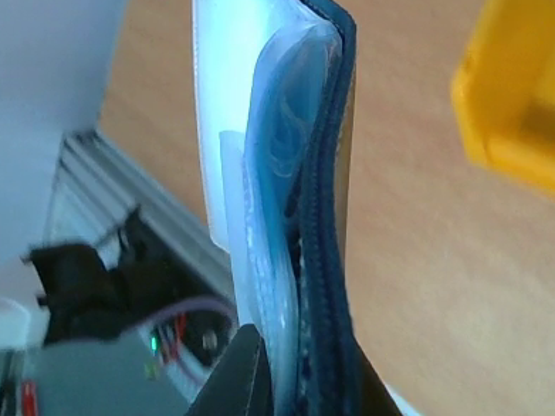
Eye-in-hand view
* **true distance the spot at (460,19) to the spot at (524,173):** 12.1 centimeters
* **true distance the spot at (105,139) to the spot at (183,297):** 25.4 centimeters
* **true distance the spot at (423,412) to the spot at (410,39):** 26.2 centimeters
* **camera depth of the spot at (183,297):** 58.3 centimeters
